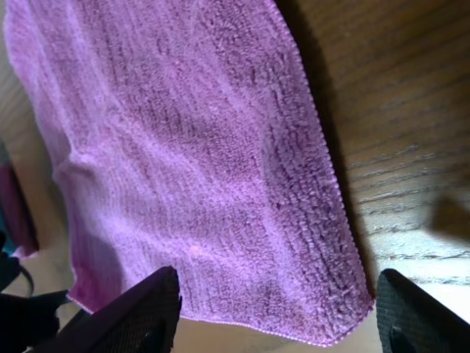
How far does the arm still need to advance before the fingertips are even with the purple cloth at (164, 81)?
~99 mm
Looking at the image, is the purple cloth at (164, 81) situated on the gripper's left or right?
left
